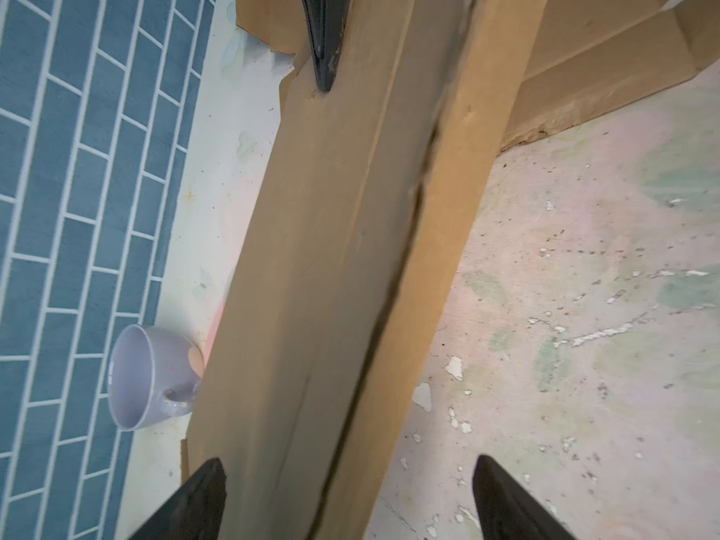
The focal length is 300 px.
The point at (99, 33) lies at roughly 43.1 cm from the camera.
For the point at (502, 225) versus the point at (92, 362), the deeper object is the point at (92, 362).
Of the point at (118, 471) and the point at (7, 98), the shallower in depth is the point at (7, 98).
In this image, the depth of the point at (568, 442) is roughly 19.6 cm.
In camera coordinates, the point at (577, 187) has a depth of 22.1 cm.
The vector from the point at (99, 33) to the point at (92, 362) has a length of 44.6 cm.
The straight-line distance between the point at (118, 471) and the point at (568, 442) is 66.5 cm.
